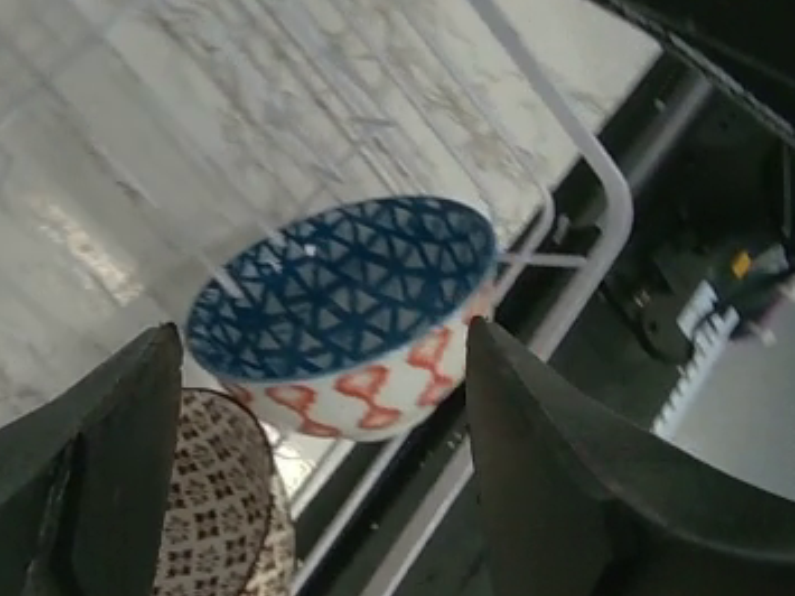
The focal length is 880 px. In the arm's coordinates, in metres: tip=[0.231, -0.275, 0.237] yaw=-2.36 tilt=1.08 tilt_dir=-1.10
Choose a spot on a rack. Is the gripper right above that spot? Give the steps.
Rack: pixel (1, 12)
Going straight down, the gripper lands at: (43, 339)
Gap right in the image ≈ -0.022 m
Gap up in the image ≈ 0.127 m
Image right, in the arm's axes = (cos(yaw), sin(yaw)) = (cos(-2.36), sin(-2.36)) = (-0.710, -0.704)
Image up, in the arm's axes = (-sin(yaw), cos(yaw)) = (0.704, -0.710)
Move = gap right × image right + gap up × image up = -0.022 × (-0.710, -0.704) + 0.127 × (0.704, -0.710) = (0.105, -0.075) m
Target = tip + move = (0.231, -0.275) + (0.105, -0.075) = (0.336, -0.350) m
Length of the move = √(0.105² + (-0.075)²) = 0.129 m
Lined up (within 0.02 m)? 0.129 ≥ 0.02, so no
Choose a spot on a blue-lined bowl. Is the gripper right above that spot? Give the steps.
Blue-lined bowl: pixel (334, 321)
Going straight down, the gripper lands at: (43, 339)
Gap right in the image ≈ 0.110 m
Gap up in the image ≈ 0.006 m
Image right, in the arm's axes = (cos(yaw), sin(yaw)) = (cos(-2.36), sin(-2.36)) = (-0.710, -0.704)
Image up, in the arm's axes = (-sin(yaw), cos(yaw)) = (0.704, -0.710)
Move = gap right × image right + gap up × image up = 0.110 × (-0.710, -0.704) + 0.006 × (0.704, -0.710) = (-0.074, -0.082) m
Target = tip + move = (0.231, -0.275) + (-0.074, -0.082) = (0.157, -0.357) m
Length of the move = √((-0.074)² + (-0.082)²) = 0.110 m
Lined up (within 0.02 m)? 0.110 ≥ 0.02, so no
